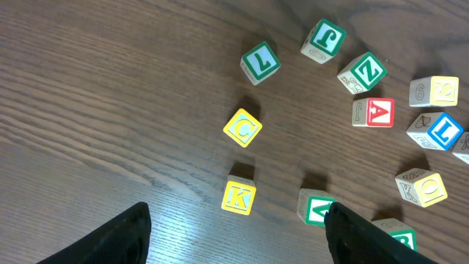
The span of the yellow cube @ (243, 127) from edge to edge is 3 cm.
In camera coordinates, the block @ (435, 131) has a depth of 25 cm.
